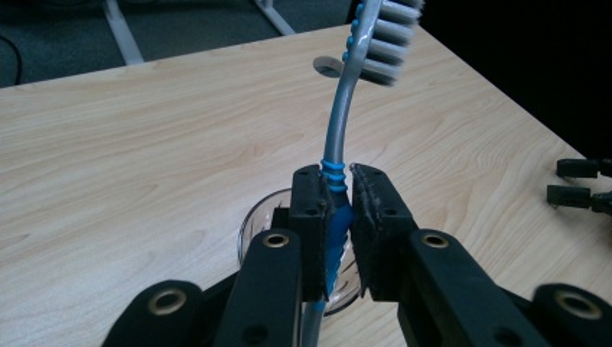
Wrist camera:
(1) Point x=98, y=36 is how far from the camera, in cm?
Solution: Depth: 135.6cm.
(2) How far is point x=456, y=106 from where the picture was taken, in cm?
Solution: I'd say 45.8cm.
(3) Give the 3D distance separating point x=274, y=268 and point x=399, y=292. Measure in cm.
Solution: Straight line: 3.6cm.
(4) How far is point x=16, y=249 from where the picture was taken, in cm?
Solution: The depth is 23.5cm.
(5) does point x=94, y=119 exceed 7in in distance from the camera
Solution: yes
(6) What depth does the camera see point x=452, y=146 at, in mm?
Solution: Roughly 404mm.
